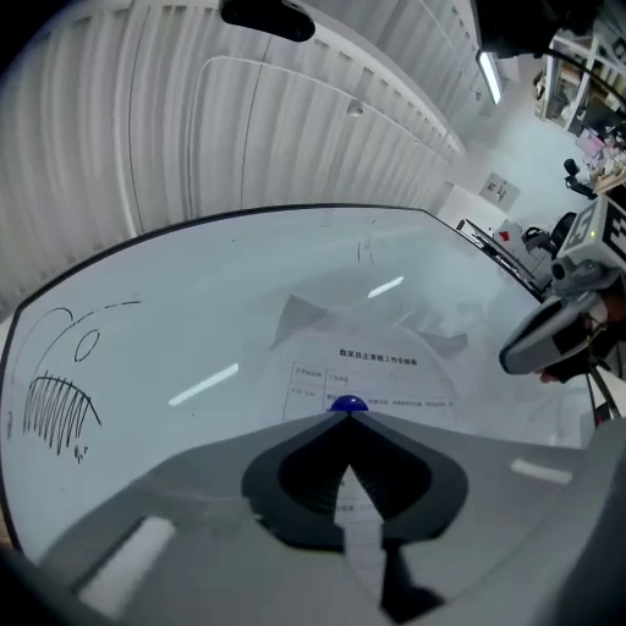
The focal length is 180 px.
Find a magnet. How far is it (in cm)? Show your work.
Location: (346, 405)
Endpoints: (331, 404), (366, 404)
Size in the image = 366 - 331 = 35 px
Physical size ≈ 2.5 cm
Distance from the camera = focal length · physical size / size in the image = 180 · 2.5 / 35 = 12.9 cm
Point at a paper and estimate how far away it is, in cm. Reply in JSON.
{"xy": [374, 368], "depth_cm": 15.5}
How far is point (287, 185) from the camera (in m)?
1.35
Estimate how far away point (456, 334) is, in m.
0.21
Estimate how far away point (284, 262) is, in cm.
21.4
